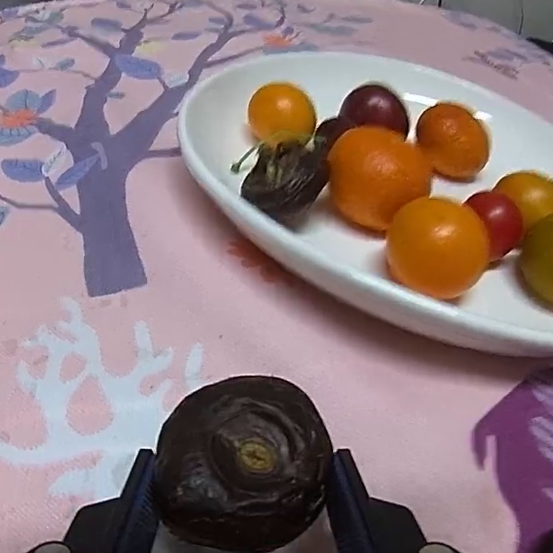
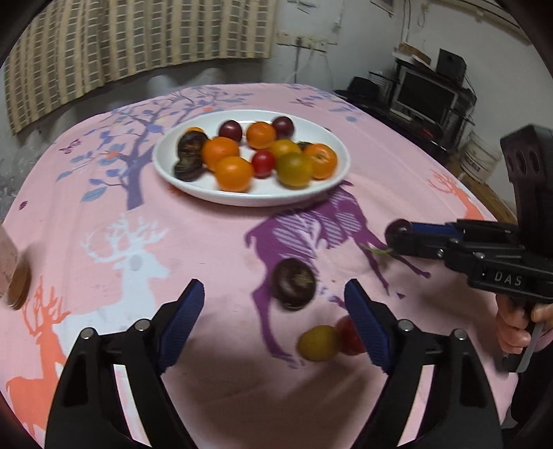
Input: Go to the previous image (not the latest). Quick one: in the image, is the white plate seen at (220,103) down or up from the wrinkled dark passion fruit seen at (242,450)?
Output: Up.
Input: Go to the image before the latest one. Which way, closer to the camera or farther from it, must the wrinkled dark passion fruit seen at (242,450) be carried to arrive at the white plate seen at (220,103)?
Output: Farther.
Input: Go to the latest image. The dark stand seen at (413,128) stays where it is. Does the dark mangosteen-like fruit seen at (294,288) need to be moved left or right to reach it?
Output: Right.
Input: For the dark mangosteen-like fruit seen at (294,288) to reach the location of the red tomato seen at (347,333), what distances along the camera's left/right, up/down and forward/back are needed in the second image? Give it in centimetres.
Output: 3.5 cm right, then 2.9 cm down, then 1.6 cm back.
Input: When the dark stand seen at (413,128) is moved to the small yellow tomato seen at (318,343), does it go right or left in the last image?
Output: Left.
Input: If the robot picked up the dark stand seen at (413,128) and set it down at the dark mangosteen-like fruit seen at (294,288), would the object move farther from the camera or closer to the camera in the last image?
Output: Closer.
